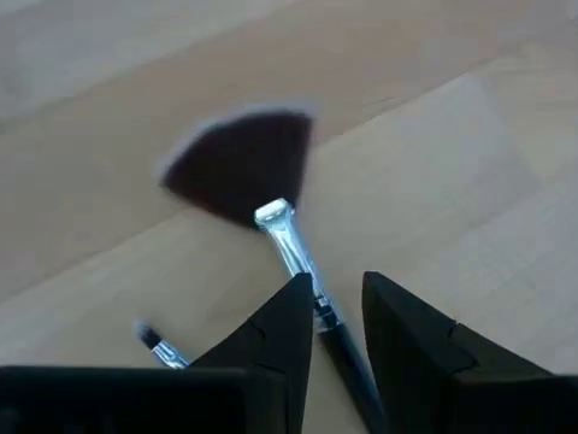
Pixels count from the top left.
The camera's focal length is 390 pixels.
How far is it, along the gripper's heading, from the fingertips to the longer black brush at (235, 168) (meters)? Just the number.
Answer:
0.021
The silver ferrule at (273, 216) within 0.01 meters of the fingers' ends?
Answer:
no
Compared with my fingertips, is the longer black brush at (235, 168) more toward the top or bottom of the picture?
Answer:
top
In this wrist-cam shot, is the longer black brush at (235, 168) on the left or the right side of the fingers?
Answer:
left
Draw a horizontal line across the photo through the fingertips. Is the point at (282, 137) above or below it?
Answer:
above
